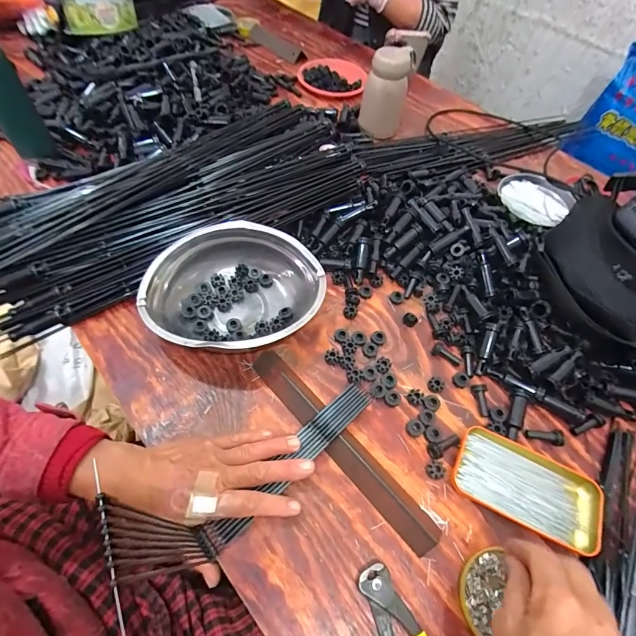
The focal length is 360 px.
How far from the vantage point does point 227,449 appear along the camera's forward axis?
0.38 m

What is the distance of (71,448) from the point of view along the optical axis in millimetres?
328

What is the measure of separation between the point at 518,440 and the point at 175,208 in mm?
526

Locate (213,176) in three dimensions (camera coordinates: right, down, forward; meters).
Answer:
(-0.155, -0.210, 0.539)

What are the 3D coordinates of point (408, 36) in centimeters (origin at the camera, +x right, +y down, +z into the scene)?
(16.5, -51.2, 66.3)

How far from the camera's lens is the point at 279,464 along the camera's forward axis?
36.5 centimetres

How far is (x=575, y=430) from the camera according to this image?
43.0 centimetres

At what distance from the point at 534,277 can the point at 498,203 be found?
15.9cm

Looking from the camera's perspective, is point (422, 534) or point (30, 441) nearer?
point (30, 441)

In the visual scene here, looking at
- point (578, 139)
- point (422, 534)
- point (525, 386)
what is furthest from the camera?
point (578, 139)

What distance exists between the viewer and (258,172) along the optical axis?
1.795ft

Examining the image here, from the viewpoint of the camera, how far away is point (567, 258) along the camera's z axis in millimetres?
502

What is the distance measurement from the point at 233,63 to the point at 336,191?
0.52 meters

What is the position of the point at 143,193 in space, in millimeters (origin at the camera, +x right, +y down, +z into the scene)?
(-248, -176, 516)

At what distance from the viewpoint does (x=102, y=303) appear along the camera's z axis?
472 millimetres

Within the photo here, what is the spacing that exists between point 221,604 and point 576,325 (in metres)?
0.59

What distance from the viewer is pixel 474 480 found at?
39.3cm

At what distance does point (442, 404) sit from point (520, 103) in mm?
1748

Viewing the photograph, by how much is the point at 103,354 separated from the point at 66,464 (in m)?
0.16

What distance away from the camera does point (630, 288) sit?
1.526ft

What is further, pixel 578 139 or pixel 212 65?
pixel 578 139

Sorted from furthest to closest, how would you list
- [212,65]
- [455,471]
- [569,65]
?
1. [569,65]
2. [212,65]
3. [455,471]

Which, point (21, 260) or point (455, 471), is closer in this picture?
point (455, 471)
